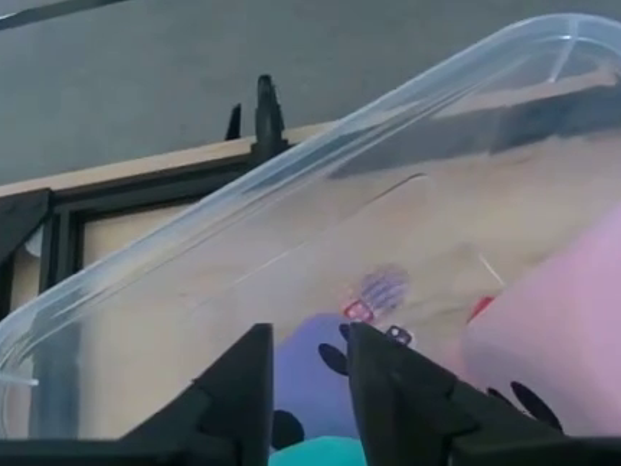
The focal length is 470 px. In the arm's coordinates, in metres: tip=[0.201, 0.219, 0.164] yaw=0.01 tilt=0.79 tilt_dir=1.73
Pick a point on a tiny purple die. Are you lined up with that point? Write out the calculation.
Tiny purple die: at (313, 403)
Where the gripper would land if it went straight down: (329, 390)
Gap right in the image ≈ -0.006 m
Gap up in the image ≈ -0.004 m
Image right, in the arm's axes = (cos(yaw), sin(yaw)) = (cos(0.01), sin(0.01)) = (1.000, 0.010)
Image up, in the arm's axes = (-sin(yaw), cos(yaw)) = (-0.010, 1.000)
Move = gap right * image right + gap up * image up = -0.006 * (1.000, 0.010) + (-0.004) * (-0.010, 1.000) = (-0.006, -0.004) m
Goal = tip + move = (0.201, 0.219) + (-0.006, -0.004) = (0.195, 0.215) m
Distance to move = sqrt((-0.006)^2 + (-0.004)^2) = 0.007 m
Lined up (within 0.02 m)? 0.007 < 0.02, so yes
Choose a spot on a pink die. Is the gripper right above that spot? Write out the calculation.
Pink die: at (597, 344)
Where the gripper would land if it went straight down: (329, 390)
Gap right in the image ≈ 0.065 m
Gap up in the image ≈ -0.001 m
Image right, in the arm's axes = (cos(yaw), sin(yaw)) = (cos(0.01), sin(0.01)) = (1.000, 0.010)
Image up, in the arm's axes = (-sin(yaw), cos(yaw)) = (-0.010, 1.000)
Move = gap right * image right + gap up * image up = 0.065 * (1.000, 0.010) + (-0.001) * (-0.010, 1.000) = (0.065, 0.000) m
Goal = tip + move = (0.201, 0.219) + (0.065, 0.000) = (0.266, 0.219) m
Distance to move = sqrt(0.065^2 + 0.000^2) = 0.065 m
Lined up (within 0.02 m)? 0.065 >= 0.02, so no
